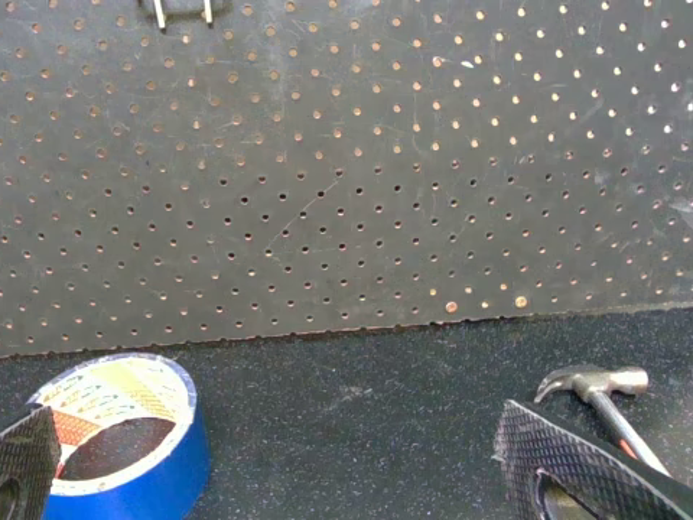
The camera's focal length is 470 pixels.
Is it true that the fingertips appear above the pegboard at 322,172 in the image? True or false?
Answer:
False.
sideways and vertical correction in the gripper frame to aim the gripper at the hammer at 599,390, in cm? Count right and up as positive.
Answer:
+18.4, -12.0
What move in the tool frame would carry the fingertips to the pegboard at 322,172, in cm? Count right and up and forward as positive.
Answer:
+2.5, -2.1, +23.0
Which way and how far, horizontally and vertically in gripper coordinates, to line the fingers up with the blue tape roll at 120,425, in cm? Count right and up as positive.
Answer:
-10.1, -15.3
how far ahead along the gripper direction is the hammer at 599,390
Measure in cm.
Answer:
13.6
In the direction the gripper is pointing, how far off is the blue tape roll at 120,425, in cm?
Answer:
13.6
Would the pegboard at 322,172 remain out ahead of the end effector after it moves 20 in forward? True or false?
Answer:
False.
